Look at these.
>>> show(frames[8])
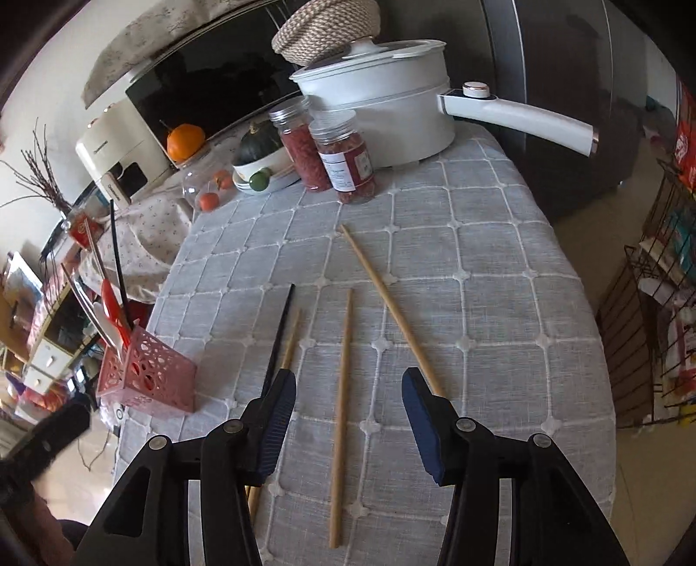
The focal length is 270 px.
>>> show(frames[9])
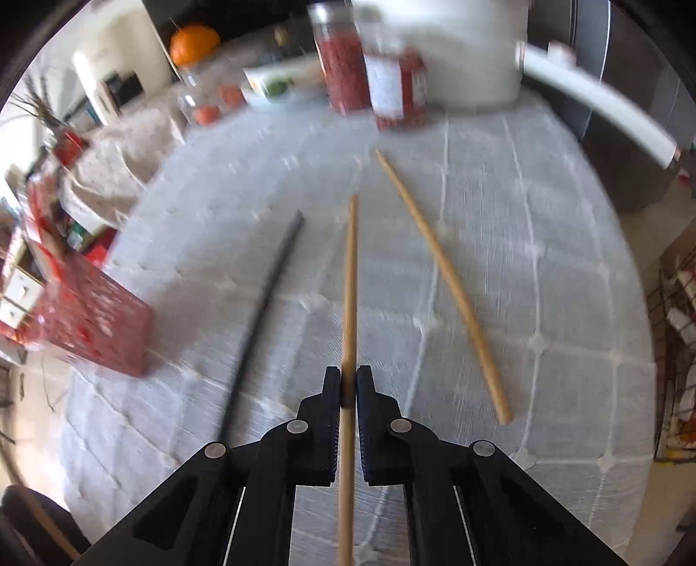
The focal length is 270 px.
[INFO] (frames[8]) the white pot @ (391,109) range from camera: 0.262 m.
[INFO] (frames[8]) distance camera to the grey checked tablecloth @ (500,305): 0.210 m.
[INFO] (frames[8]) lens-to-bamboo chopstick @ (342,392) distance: 0.216 m.
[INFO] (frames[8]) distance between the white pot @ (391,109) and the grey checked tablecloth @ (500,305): 0.260 m.
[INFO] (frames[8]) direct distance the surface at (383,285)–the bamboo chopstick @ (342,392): 0.107 m.
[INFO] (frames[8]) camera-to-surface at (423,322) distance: 0.227 m.
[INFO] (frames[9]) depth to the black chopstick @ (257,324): 0.168 m.
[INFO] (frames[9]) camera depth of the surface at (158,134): 0.364 m.
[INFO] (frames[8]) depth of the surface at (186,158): 0.372 m.
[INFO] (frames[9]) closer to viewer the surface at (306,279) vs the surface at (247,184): The surface at (306,279).
